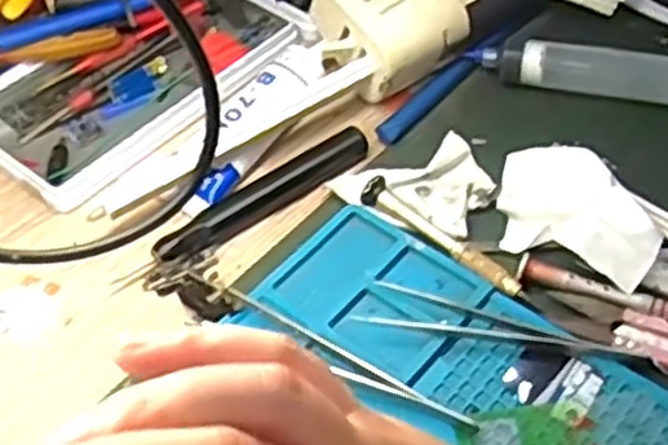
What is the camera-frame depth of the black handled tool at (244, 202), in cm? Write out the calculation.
Edges: (145, 282), (360, 130)
Physical span across the view ≈ 13.4 cm
Span in pixels = √((360 - 145)² + (282 - 130)²) = 263 px
Focal length ≈ 900 px
Depth = focal length · physical span / span in pixels = 900 · 13.4 / 263 = 45.9 cm
